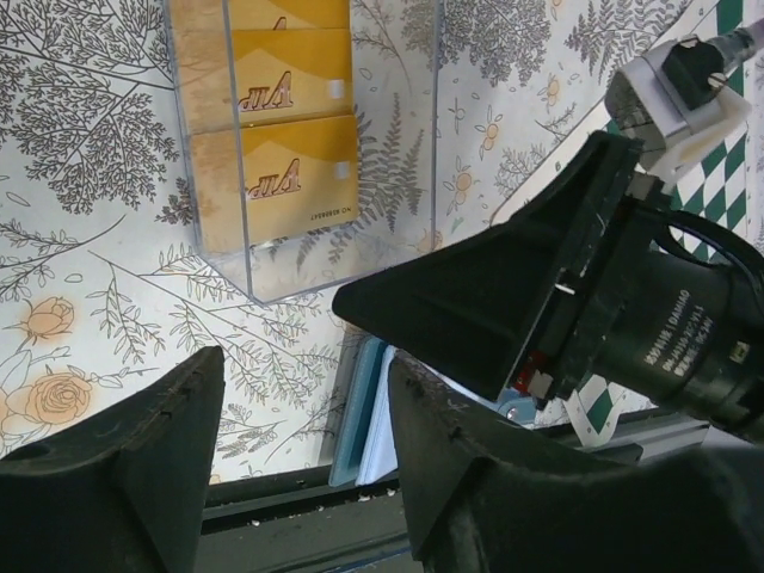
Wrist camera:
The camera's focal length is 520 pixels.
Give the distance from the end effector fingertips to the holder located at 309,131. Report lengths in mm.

137

